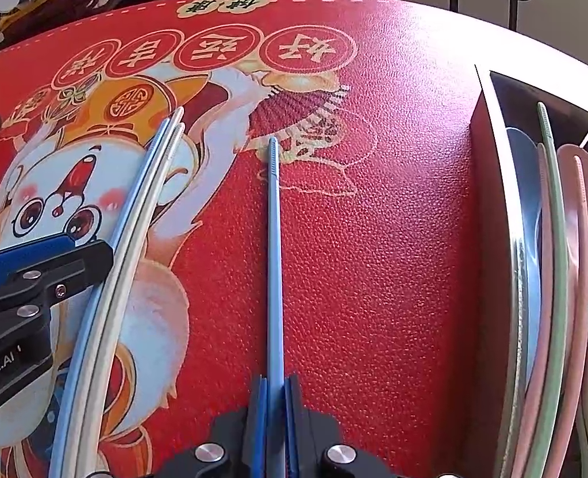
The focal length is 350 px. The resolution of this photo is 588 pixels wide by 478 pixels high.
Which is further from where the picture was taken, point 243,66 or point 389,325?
point 243,66

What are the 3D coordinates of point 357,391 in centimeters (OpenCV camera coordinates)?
(2.5, 5.7, 12.4)

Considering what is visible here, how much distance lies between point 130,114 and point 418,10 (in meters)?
0.29

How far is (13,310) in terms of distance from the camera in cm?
7.6

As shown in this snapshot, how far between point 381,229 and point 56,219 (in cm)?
18.3

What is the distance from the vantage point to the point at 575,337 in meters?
0.11

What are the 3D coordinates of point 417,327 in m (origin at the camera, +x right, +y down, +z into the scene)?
(0.051, 0.035, 0.136)

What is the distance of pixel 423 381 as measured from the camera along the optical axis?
0.12 meters

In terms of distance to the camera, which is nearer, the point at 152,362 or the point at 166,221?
the point at 152,362

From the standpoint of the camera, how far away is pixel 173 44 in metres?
0.27

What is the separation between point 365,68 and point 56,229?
0.23m

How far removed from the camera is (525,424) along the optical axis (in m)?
0.10

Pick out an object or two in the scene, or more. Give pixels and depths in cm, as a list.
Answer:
- single blue chopstick (272,256): 15.3 cm
- worktop (391,268): 15.0 cm

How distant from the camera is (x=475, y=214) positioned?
0.534 feet

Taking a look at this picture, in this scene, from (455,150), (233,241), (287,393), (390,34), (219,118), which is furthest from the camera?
(390,34)

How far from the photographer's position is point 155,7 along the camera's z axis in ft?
1.11

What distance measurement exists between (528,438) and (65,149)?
30.9cm

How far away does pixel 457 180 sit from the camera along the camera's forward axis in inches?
6.85
